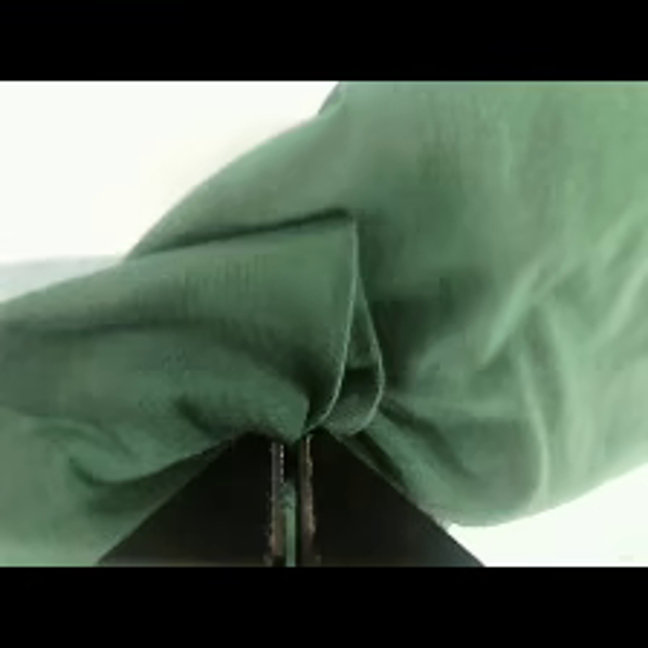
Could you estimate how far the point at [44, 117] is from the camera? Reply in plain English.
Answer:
14.6cm.
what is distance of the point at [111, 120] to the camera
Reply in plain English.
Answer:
Somewhere near 15.3cm.
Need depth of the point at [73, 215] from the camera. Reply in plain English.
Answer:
Estimated at 16.1cm.
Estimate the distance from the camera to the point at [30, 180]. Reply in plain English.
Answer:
About 15.2cm.
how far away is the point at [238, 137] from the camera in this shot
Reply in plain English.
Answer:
Somewhere near 17.1cm.
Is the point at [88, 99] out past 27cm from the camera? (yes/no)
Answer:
No
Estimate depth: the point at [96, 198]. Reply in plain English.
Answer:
I'd say 16.1cm.
